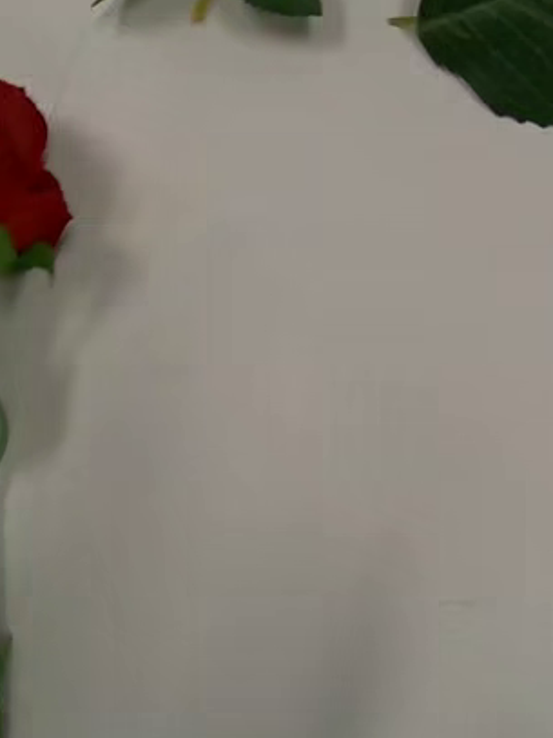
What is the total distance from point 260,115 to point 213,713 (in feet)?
0.668

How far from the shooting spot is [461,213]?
233mm

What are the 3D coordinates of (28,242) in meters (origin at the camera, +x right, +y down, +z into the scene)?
(-0.085, -0.043, 0.244)

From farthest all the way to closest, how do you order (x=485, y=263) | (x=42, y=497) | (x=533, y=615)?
(x=42, y=497) > (x=485, y=263) > (x=533, y=615)

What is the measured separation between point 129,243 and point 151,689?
0.503 feet

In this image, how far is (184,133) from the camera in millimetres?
263

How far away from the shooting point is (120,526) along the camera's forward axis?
24.3cm

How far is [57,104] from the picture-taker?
27.9cm

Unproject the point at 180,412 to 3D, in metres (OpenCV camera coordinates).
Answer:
(-0.033, 0.015, 0.245)

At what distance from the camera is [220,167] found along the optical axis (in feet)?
0.844

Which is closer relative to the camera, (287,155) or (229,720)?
(229,720)

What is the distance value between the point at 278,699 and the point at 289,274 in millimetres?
137

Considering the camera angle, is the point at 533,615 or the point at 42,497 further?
the point at 42,497

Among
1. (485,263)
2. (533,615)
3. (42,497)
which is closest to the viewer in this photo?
(533,615)

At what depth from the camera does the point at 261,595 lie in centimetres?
22.7

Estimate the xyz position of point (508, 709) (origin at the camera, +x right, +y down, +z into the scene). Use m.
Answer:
(0.067, 0.099, 0.204)

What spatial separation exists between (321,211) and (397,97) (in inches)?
1.89

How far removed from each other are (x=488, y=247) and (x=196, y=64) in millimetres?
130

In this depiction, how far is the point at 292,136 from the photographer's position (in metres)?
0.253

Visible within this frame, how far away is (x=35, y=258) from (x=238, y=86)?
0.318 ft

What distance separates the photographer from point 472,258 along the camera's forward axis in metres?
0.230

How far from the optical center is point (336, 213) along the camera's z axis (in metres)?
0.244
